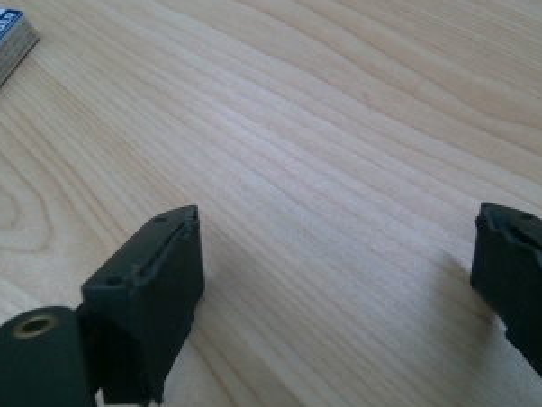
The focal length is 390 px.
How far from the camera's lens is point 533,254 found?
64 mm

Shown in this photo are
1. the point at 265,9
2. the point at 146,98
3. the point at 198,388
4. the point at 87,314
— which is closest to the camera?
the point at 87,314

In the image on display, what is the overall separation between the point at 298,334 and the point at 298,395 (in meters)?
0.014

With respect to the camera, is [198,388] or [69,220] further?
[69,220]

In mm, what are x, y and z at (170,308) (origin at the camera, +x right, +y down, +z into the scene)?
(-18, 19, 73)

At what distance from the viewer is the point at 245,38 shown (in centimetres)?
15.3

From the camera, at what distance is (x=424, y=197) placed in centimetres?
11.4

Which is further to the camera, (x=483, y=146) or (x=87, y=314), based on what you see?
(x=483, y=146)

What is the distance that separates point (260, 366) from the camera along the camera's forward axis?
0.095m

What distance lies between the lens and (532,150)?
11.9 centimetres

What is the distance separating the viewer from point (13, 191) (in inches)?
4.88

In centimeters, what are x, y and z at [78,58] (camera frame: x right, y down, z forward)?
(-7.2, -5.5, 15.3)

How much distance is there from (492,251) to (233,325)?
0.207ft

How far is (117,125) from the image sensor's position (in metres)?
0.135

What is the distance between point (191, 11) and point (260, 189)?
0.092m

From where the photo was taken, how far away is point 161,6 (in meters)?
0.166

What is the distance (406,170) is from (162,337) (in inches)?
3.35

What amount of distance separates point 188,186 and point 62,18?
10.3 centimetres

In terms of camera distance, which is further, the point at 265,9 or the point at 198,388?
the point at 265,9

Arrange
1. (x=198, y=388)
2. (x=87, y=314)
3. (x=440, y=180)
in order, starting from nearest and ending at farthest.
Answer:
(x=87, y=314)
(x=198, y=388)
(x=440, y=180)

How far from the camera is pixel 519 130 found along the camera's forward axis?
12.3 cm

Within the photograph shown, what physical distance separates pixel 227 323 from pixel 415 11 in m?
0.142

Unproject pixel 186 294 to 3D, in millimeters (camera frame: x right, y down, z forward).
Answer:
(-17, 18, 80)
